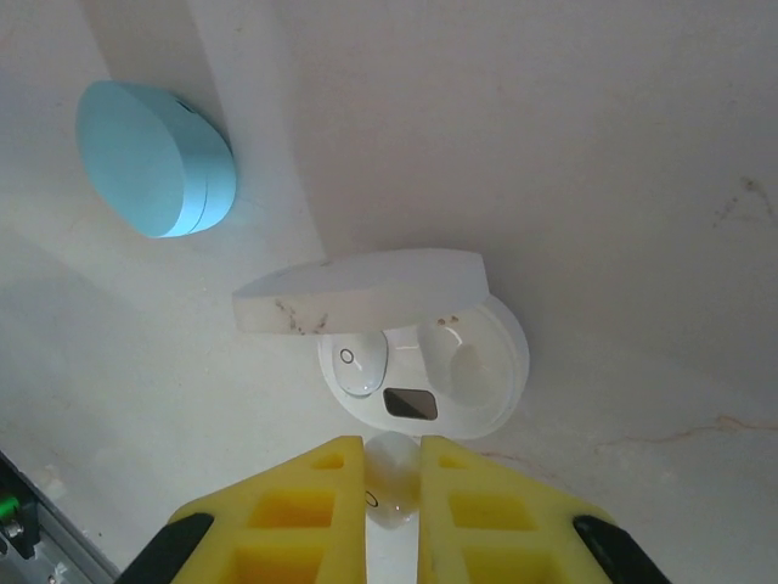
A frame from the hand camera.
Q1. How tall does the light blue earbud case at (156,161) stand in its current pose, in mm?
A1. about 26 millimetres

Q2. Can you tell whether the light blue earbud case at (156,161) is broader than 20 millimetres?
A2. yes

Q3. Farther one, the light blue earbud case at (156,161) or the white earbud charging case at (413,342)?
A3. the light blue earbud case

